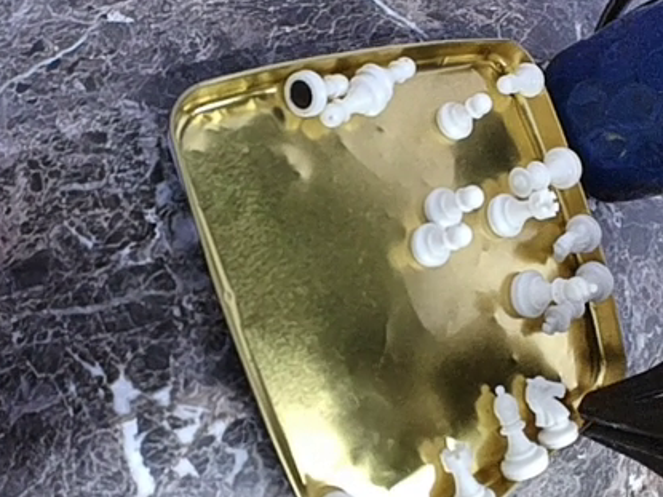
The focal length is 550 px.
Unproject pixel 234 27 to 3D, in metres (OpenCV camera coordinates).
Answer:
(-0.033, -0.078, 0.182)

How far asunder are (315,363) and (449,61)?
0.138 meters

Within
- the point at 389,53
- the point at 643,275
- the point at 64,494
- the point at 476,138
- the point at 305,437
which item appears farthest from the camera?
the point at 643,275

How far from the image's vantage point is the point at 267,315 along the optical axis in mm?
169

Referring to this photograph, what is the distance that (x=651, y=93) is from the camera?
19.6 centimetres

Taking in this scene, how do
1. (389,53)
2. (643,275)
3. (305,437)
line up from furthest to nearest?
(643,275)
(389,53)
(305,437)

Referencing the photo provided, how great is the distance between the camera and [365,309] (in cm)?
18.6

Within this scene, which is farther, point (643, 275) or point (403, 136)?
point (643, 275)

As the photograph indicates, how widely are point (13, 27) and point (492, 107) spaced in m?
0.193

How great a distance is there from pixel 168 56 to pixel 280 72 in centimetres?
3.8

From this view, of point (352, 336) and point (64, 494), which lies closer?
point (64, 494)

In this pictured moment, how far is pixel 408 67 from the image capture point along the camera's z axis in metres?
0.203

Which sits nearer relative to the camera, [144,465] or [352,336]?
[144,465]

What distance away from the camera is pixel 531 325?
0.222 m

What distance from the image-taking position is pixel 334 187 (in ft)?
0.615

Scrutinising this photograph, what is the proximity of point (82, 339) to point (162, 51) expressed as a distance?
9.6 cm

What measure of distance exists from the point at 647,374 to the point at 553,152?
0.352ft

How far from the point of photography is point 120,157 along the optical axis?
15.6 cm

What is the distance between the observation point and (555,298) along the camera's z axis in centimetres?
22.1

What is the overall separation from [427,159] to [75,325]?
0.140m

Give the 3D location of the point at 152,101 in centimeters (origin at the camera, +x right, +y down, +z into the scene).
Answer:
(-5.6, -4.7, 16.4)

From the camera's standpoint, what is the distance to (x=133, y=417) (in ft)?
0.481

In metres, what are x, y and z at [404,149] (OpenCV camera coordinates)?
(0.028, -0.037, 0.204)
